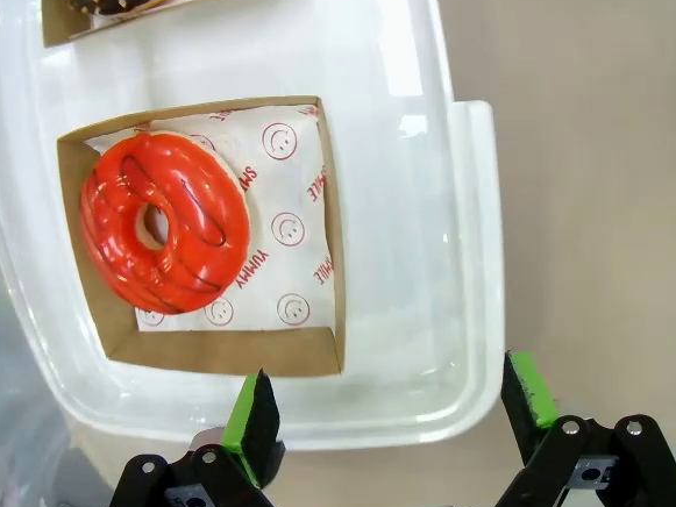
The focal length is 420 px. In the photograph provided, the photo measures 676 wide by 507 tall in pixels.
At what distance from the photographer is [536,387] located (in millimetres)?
115

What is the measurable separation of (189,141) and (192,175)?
0.017 m

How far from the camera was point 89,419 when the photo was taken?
25.6cm

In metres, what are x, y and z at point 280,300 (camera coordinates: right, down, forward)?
(-0.030, 0.025, 0.219)

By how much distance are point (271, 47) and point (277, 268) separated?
4.27 inches

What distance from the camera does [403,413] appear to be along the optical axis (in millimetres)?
229

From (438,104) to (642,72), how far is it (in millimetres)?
126

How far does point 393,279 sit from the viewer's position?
20.7 centimetres

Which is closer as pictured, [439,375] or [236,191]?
[236,191]

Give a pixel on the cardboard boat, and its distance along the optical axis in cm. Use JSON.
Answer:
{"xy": [211, 354], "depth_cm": 22.1}

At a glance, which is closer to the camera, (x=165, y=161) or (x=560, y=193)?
(x=165, y=161)

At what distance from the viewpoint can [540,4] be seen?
0.169m

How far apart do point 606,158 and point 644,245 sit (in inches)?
2.41

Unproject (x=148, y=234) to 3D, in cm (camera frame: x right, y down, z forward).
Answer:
(-9.5, -0.9, 19.6)

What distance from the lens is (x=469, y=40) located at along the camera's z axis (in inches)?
7.07

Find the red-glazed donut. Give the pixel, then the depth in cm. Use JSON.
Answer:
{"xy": [164, 225], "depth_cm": 19.5}

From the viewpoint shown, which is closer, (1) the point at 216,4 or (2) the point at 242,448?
(2) the point at 242,448

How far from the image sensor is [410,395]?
0.227m

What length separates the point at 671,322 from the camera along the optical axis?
0.718ft
